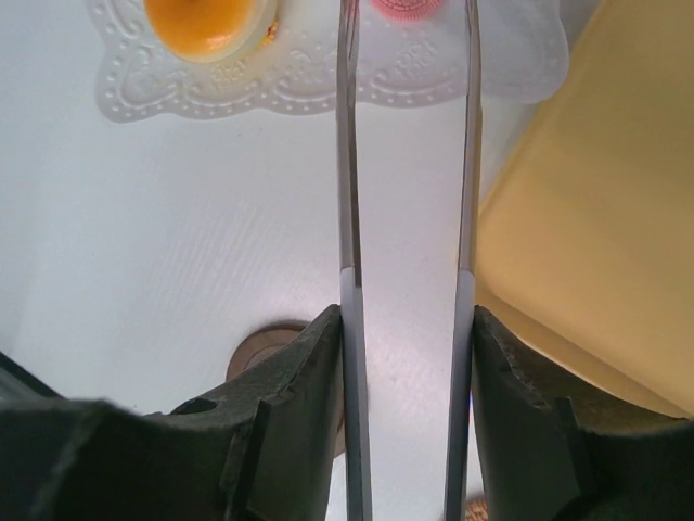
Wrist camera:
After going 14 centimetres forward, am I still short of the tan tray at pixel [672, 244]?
No.

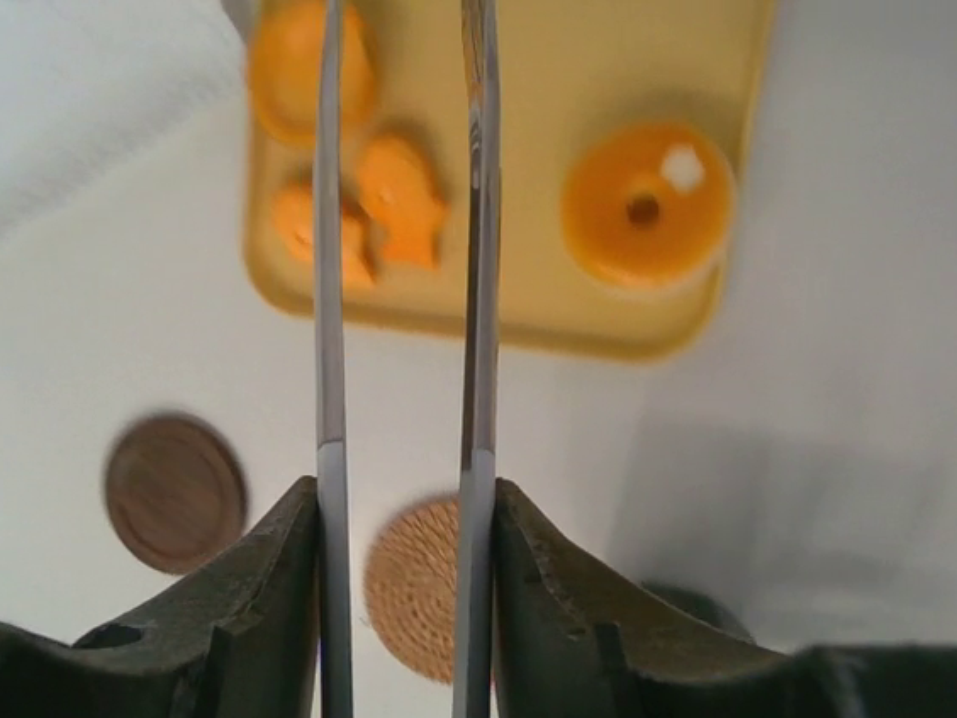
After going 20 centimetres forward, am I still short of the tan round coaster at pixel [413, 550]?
No.

